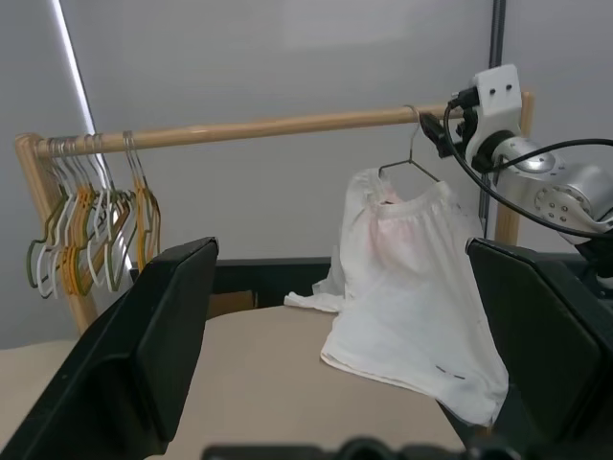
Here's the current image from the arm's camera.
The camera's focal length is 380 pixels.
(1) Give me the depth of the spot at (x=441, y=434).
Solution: roughly 16.1 in
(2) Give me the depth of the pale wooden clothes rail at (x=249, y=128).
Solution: roughly 22.7 in
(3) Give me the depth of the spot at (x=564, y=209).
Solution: roughly 13.5 in
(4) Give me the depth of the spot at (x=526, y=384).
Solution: roughly 3.1 in
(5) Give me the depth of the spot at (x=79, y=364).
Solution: roughly 2.4 in
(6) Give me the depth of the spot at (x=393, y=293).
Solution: roughly 23.5 in
